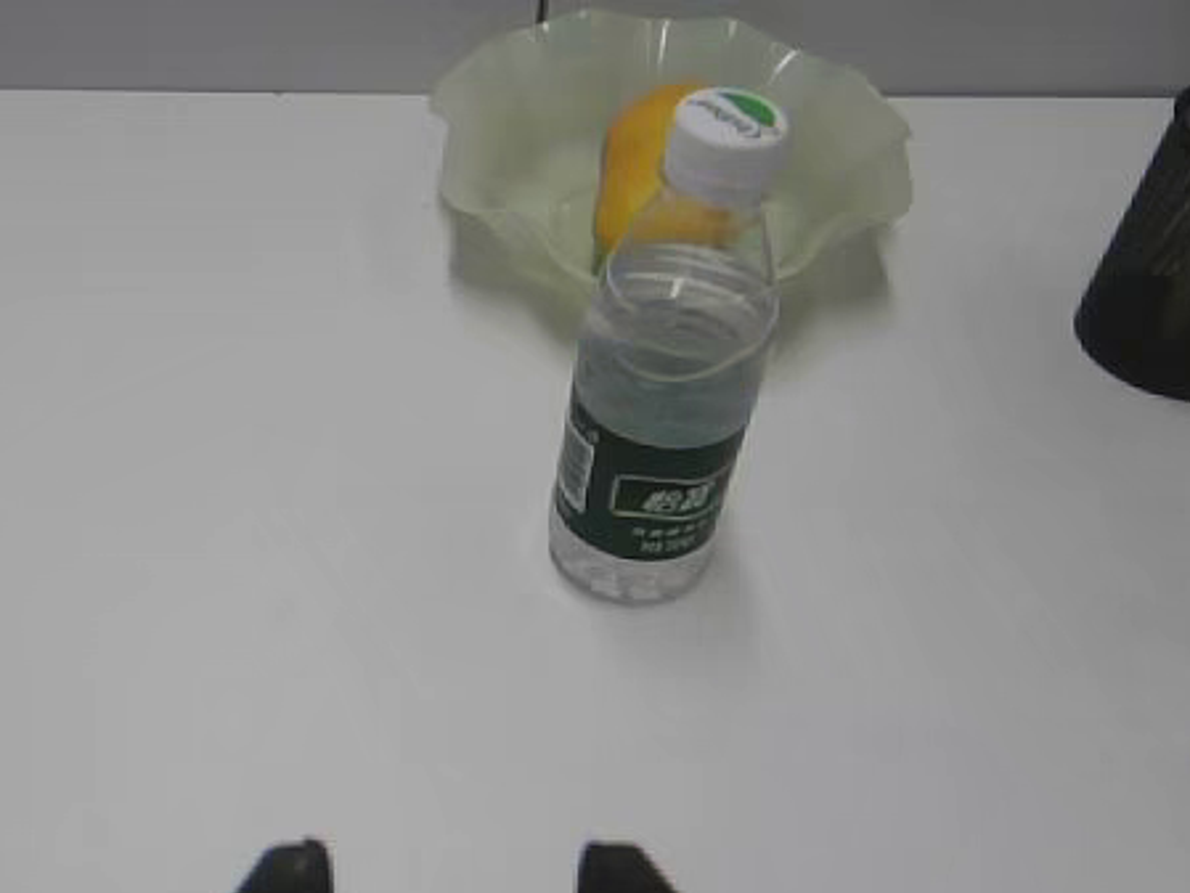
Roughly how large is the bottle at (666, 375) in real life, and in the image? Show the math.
Real span ≈ 16.6 cm
Edge pixels: (611, 596), (737, 92)
Span in pixels = √((737 - 611)² + (596 - 92)²) = 520 px
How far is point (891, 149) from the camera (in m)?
0.57
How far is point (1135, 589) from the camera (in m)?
0.47
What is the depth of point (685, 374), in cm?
37.9
